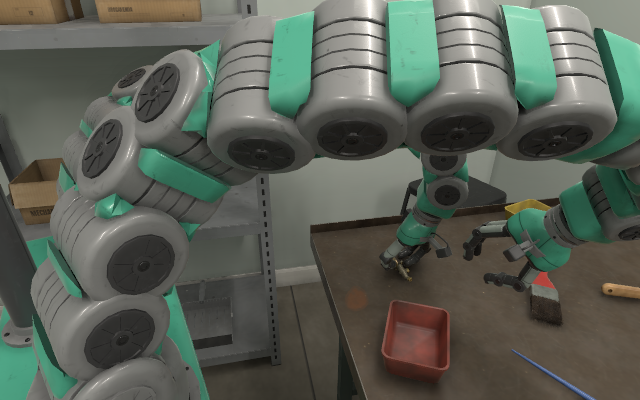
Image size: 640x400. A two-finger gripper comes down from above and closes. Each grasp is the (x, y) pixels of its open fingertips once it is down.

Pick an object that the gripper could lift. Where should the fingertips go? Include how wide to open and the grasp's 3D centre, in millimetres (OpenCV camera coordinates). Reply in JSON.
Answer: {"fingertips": [[429, 349], [458, 354]], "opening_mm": 47, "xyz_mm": [207, 254, 658]}

